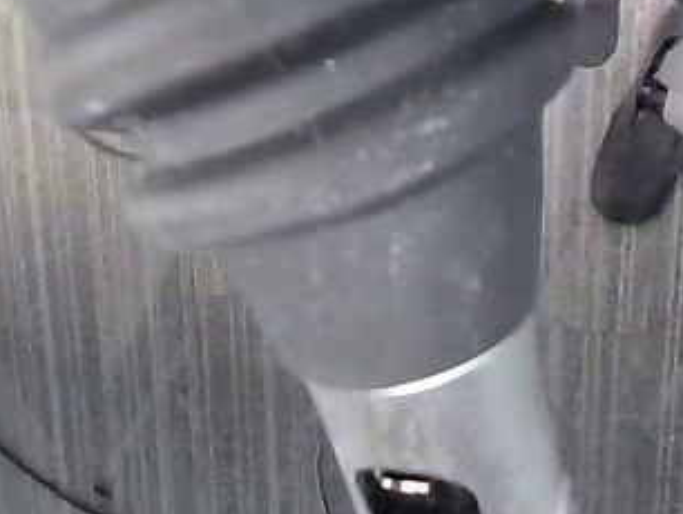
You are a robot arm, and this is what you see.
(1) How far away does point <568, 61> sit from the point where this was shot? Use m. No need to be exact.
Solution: 0.06 m
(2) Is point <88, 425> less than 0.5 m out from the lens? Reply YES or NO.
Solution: NO
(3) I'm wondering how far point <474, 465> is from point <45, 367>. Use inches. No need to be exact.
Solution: 34 in
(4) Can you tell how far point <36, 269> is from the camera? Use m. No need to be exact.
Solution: 0.82 m
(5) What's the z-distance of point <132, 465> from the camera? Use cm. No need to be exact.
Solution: 83 cm
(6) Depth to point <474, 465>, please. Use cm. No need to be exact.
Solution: 7 cm
